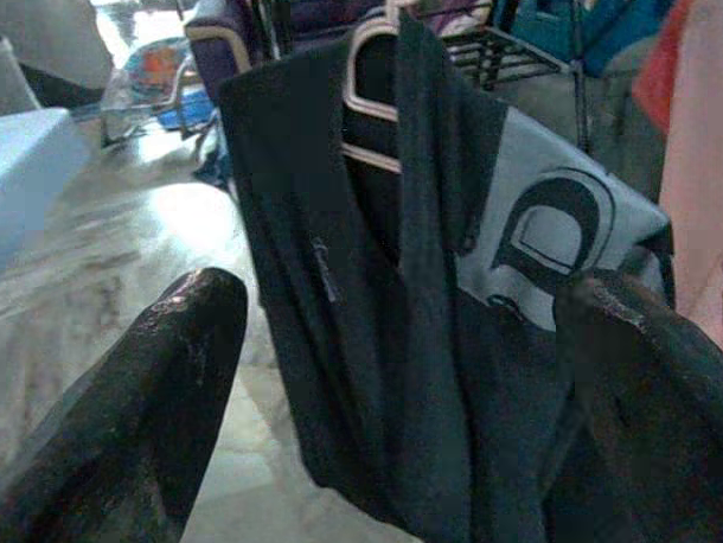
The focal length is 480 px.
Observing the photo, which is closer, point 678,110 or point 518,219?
point 518,219

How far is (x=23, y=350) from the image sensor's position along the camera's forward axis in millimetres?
1142

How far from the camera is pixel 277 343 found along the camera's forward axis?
508 millimetres

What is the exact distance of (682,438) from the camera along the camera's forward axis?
64 mm

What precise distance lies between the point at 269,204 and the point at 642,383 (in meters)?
0.37

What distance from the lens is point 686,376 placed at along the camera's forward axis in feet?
0.21

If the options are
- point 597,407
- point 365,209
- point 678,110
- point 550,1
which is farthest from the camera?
point 550,1

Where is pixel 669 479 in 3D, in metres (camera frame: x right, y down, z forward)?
(0.043, 0.029, 0.066)

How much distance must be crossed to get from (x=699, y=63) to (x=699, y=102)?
38mm

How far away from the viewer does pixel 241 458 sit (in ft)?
2.94

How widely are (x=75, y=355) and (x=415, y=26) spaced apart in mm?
1140

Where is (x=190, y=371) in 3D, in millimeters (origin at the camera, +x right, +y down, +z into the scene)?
(-26, 15, 73)

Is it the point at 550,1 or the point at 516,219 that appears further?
the point at 550,1

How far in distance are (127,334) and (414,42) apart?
240 mm

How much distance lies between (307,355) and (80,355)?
2.802 ft

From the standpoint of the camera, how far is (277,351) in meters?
0.52

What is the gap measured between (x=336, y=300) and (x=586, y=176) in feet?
0.78

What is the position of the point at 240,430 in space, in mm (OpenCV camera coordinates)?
(-233, 307, 935)

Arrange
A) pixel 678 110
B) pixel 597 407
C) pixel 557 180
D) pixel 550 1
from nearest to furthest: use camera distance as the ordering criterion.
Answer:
pixel 597 407 → pixel 557 180 → pixel 678 110 → pixel 550 1

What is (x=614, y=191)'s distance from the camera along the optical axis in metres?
0.24

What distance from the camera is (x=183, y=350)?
0.07m

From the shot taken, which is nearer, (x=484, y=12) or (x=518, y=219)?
(x=518, y=219)

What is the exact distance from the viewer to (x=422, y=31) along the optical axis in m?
0.26
